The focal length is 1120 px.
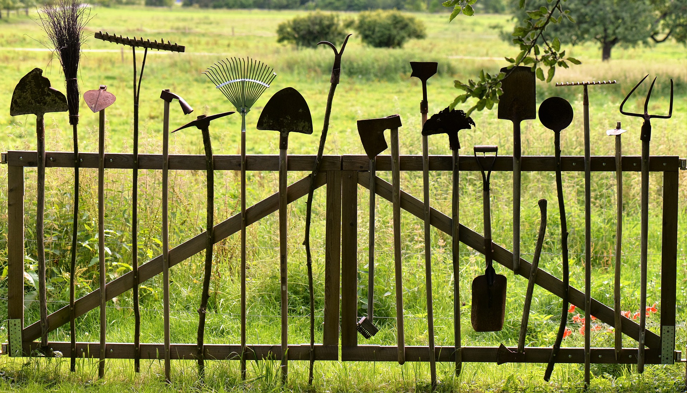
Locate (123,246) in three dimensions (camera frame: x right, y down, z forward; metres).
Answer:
(-1.84, 0.42, 9.37)

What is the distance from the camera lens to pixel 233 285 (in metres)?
9.04

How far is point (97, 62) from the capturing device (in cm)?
3506

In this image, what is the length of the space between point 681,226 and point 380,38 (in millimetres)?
45474

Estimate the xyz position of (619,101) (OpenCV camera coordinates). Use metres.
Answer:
(7.07, -2.43, 28.64)

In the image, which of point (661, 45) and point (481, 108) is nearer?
point (481, 108)

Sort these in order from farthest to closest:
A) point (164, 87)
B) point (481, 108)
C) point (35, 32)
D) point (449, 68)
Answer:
point (35, 32)
point (449, 68)
point (164, 87)
point (481, 108)

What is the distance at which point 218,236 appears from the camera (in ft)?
22.0

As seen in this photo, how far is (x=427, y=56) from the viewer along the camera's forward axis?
3994 centimetres

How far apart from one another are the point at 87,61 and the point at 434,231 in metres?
26.0

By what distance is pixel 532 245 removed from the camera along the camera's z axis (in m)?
11.0

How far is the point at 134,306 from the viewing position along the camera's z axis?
23.7ft

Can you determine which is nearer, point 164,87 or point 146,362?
point 146,362

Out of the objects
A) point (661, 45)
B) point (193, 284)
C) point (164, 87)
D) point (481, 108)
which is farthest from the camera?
point (661, 45)

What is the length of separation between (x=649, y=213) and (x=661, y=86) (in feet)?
68.2

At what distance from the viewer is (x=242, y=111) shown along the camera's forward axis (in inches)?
244

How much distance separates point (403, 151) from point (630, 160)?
712cm

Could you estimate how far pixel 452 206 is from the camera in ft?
21.0

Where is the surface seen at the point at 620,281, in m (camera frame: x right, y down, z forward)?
(2.43, 0.74, 9.81)

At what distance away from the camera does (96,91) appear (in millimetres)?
6242

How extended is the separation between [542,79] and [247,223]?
8.23ft

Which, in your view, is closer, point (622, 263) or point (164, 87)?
point (622, 263)

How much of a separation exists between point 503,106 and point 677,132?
34.2 ft
